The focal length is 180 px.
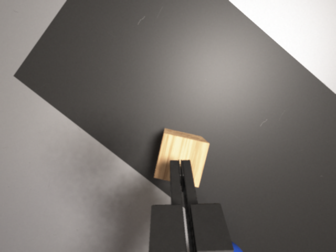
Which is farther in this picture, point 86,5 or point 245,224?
point 245,224

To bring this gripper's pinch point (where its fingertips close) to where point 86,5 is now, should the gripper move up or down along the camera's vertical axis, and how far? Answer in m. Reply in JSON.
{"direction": "up", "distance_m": 0.157}

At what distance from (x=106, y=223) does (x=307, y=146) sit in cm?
24.5

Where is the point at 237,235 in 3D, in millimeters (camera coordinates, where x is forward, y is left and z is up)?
(214, -81, -128)

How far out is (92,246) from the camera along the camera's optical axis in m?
0.216

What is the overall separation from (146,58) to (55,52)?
97mm

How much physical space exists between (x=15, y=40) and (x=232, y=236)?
0.324m

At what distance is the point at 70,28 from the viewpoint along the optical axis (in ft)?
0.629

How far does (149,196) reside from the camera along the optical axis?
0.689 ft

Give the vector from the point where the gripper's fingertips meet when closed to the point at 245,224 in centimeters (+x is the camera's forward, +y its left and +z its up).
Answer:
(7.4, -8.1, -8.3)

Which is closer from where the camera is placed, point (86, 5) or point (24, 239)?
point (86, 5)

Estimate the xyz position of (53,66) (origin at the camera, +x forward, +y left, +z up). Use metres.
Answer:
(0.195, 0.124, 0.064)

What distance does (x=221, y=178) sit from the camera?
20.7 cm

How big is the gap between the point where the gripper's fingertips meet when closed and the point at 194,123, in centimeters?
7.4

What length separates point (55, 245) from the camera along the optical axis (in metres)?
0.216

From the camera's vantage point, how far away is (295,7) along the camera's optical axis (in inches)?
7.46

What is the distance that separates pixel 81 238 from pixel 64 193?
2.26 inches

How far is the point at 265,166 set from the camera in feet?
0.676

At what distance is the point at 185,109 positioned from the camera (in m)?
0.200

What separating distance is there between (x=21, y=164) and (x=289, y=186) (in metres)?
0.306

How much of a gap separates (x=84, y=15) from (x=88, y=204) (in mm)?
208

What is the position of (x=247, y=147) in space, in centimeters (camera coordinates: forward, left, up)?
(20.4, -8.9, -2.4)

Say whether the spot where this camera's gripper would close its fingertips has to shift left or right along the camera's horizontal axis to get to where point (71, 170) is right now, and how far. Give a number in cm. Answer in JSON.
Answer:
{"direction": "left", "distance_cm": 11.8}

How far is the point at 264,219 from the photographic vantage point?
0.696 ft
